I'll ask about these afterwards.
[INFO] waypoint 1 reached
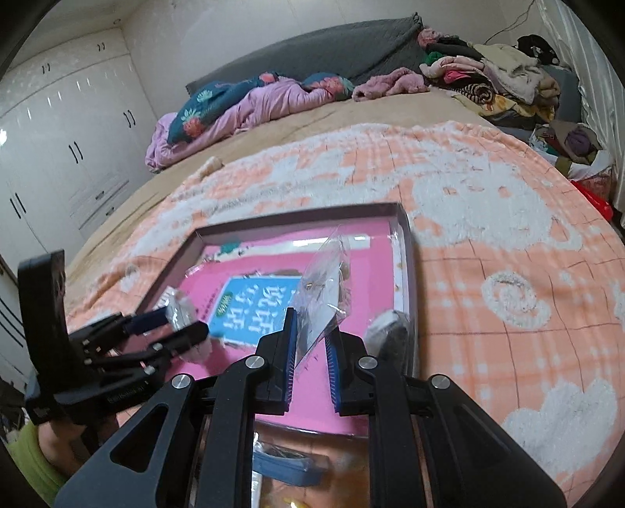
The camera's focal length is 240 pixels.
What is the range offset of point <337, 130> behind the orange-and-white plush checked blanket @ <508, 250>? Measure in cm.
Just about 44.8 cm.
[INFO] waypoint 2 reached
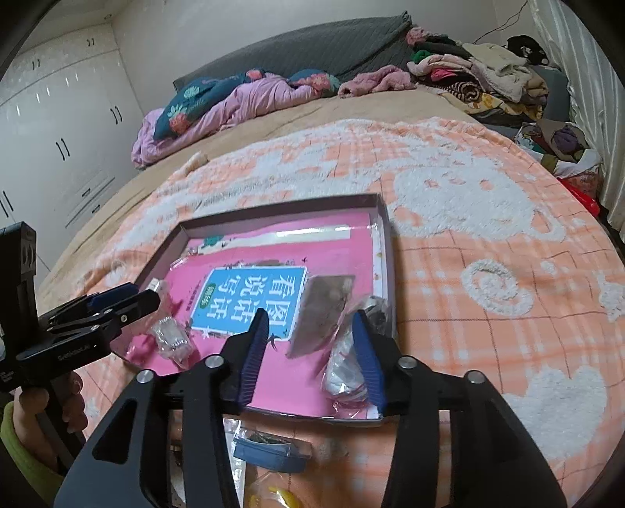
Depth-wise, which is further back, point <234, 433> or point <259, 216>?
I'd go with point <259, 216>.
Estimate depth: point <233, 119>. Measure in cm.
Maybe 123.5 cm.
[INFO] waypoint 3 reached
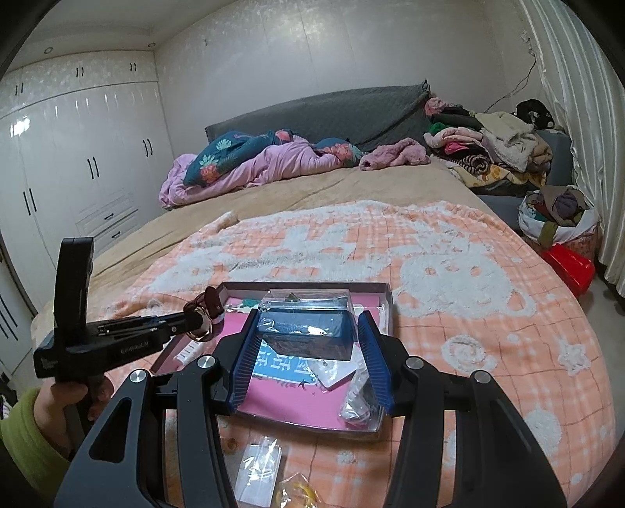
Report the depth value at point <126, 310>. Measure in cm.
I'd estimate 44.6 cm.
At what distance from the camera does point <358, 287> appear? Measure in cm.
Point <358, 287> sits about 36.3 cm away.
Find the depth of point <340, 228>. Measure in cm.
Estimated at 64.4 cm.
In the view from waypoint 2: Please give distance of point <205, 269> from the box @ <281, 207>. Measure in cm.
My estimate is 12.6 cm.
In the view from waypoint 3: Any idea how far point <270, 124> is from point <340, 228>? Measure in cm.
Close to 176.6 cm.
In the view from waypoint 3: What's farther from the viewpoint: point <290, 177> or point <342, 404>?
Point <290, 177>, I'd say.
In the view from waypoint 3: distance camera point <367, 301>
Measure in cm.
I'd say 36.1 cm.
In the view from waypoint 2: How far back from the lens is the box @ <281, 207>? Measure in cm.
The camera is 29.7 cm from the box @ <281, 207>.
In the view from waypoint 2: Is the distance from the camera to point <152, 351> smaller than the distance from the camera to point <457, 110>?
Yes
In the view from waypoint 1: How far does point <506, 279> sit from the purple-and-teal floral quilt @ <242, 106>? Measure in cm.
It's about 152.1 cm.
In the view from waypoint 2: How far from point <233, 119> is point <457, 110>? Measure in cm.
Roughly 121.4 cm in a straight line.
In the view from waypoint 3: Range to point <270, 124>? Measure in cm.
192.8 cm.
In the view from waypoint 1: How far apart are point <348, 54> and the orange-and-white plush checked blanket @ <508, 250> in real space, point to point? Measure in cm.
Close to 189.1 cm.
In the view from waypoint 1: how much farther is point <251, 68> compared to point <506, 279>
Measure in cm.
About 135.5 cm.
